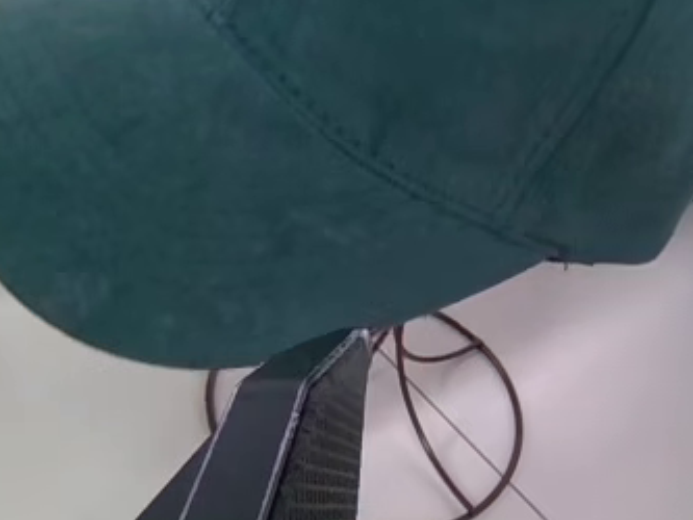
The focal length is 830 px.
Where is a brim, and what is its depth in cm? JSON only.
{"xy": [96, 136], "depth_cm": 20.6}
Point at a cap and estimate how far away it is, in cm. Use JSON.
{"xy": [467, 42], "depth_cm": 20.1}
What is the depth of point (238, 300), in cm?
20.1
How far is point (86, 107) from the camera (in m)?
0.209
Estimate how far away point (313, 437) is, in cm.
7.7
